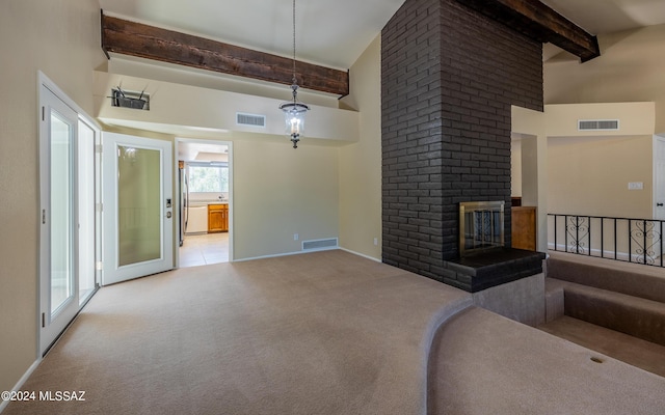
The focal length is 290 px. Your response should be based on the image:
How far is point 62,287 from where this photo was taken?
2590 mm

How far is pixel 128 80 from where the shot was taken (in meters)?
3.59

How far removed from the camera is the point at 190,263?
16.2ft

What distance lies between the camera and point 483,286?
3381 mm

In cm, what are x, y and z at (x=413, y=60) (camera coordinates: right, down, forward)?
(113, -206, 404)

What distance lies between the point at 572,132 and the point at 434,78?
3.16m

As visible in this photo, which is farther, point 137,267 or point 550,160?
point 550,160

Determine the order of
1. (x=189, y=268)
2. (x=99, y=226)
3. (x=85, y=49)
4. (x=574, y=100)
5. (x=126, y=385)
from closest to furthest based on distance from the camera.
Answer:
1. (x=126, y=385)
2. (x=85, y=49)
3. (x=99, y=226)
4. (x=189, y=268)
5. (x=574, y=100)

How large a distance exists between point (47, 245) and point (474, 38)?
5207 mm

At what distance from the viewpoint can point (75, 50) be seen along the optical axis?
110 inches

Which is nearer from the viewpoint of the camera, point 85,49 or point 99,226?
point 85,49

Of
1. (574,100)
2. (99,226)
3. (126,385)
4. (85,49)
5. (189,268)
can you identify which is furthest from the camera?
(574,100)

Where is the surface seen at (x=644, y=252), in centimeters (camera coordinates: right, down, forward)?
(500, 72, 460)

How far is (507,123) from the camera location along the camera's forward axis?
14.3ft

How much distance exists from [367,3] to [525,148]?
359cm

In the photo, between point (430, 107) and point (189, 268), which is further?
point (189, 268)

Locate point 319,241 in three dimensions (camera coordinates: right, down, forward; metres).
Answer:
(-0.26, 0.68, 5.76)

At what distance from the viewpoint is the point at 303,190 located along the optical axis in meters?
5.59

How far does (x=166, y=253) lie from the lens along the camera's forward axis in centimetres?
439

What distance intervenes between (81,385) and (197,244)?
209 inches

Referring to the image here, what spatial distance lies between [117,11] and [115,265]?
332cm

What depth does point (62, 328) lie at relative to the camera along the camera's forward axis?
2467 millimetres

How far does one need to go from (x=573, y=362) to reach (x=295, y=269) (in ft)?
10.7
